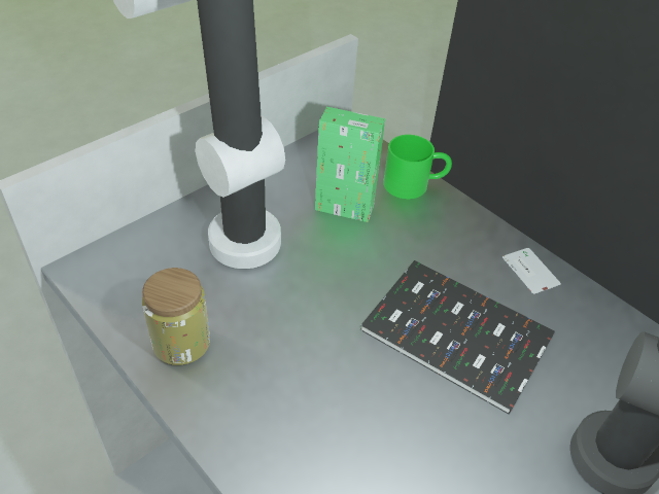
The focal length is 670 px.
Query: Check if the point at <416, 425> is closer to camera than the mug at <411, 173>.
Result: Yes
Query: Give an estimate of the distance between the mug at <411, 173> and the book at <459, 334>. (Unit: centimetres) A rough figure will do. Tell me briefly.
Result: Close to 31 cm.
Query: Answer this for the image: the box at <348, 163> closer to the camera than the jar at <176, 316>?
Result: No
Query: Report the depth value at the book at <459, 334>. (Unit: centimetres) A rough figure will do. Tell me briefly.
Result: Roughly 96 cm from the viewpoint.
